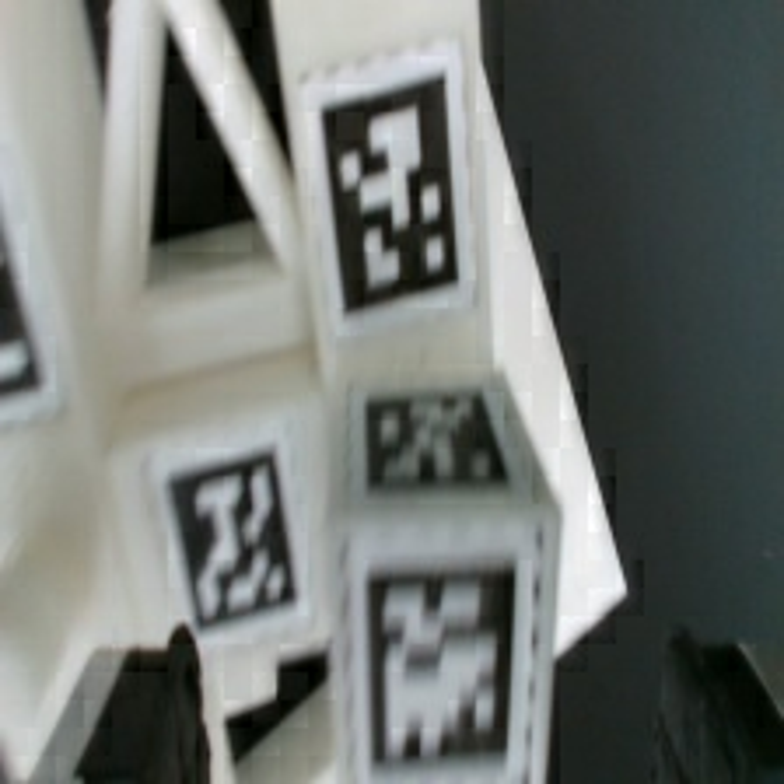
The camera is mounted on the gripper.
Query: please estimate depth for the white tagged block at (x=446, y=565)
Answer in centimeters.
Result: 7 cm.
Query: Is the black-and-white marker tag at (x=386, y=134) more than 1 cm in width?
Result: Yes.
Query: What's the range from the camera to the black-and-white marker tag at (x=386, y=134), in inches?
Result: 3 in or so.
